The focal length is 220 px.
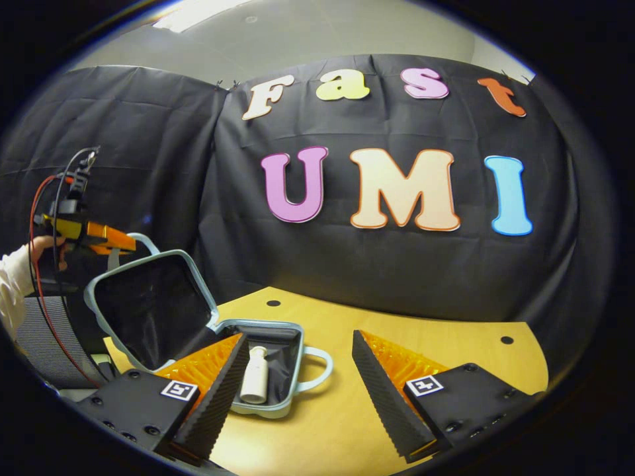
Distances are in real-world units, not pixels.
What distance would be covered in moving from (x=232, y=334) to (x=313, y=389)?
0.26 m

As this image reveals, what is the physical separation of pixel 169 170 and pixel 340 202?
0.78 metres

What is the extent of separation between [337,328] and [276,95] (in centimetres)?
128.5

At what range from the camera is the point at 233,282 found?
0.97 metres

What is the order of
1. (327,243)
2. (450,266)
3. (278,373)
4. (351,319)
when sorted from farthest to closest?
(327,243), (351,319), (450,266), (278,373)

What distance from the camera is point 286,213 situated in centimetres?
80.0

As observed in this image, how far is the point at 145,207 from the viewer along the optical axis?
675 mm

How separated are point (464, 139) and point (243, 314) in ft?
3.52

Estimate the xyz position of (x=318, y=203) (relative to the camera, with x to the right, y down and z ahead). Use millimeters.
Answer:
(5, -136, 741)

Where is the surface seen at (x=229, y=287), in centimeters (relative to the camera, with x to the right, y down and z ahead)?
(-44.1, 28.5, 97.9)

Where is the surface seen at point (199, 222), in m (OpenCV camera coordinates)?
(-0.584, -0.092, 0.942)

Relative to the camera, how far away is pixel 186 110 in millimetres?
780

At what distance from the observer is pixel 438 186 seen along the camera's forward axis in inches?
23.46

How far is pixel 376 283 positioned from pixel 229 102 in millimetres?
1418

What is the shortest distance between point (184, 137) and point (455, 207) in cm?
120.7

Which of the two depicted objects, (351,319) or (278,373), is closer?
(278,373)

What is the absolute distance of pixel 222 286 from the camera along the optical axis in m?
0.99

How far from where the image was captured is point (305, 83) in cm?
87.6

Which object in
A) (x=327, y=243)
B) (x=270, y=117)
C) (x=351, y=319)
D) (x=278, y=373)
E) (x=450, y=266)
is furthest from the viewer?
(x=270, y=117)

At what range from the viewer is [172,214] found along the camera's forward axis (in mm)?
802

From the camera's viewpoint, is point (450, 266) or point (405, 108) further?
point (405, 108)

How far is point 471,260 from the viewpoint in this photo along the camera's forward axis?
54.1cm

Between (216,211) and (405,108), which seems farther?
(216,211)
